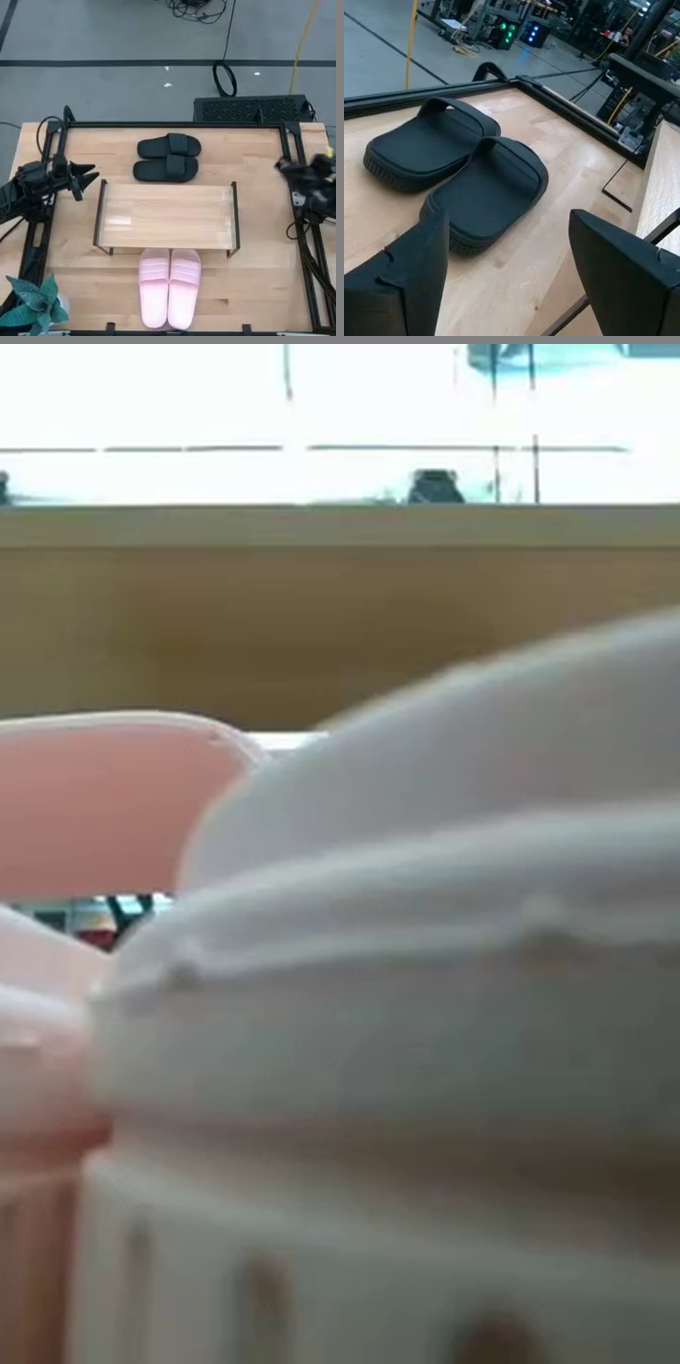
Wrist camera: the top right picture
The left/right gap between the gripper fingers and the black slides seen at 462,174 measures 3 cm to the left.
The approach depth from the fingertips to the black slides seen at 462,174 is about 23 cm.
